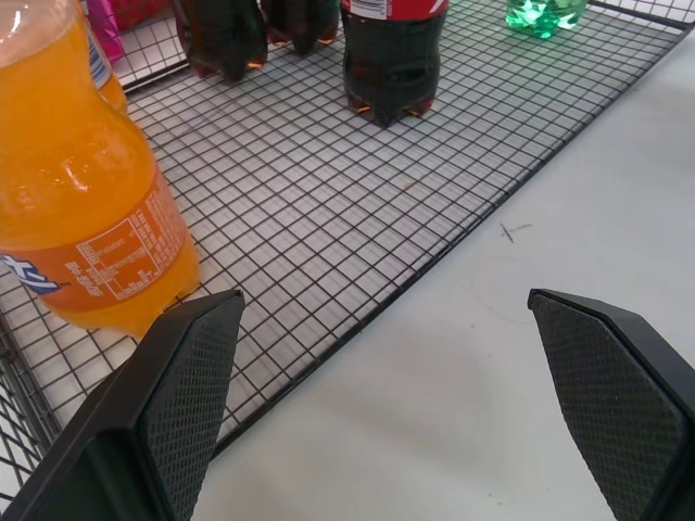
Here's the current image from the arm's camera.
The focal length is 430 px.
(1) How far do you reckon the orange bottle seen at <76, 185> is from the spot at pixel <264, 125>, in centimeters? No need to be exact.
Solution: 17
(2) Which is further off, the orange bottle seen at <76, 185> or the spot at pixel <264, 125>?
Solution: spot at pixel <264, 125>
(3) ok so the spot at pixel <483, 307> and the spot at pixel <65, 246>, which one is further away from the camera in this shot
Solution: spot at pixel <483, 307>
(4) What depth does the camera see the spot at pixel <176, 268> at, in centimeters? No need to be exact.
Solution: 18
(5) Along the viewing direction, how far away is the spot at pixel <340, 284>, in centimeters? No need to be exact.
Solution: 20
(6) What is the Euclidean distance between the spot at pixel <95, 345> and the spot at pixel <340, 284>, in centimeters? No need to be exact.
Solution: 11
